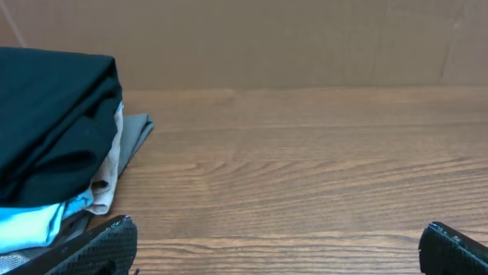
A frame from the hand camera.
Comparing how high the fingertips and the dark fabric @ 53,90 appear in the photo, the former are lower.
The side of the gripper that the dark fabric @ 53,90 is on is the left.
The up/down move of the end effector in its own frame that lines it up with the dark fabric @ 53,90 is 3 cm down.
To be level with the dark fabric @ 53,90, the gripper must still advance 23 cm.
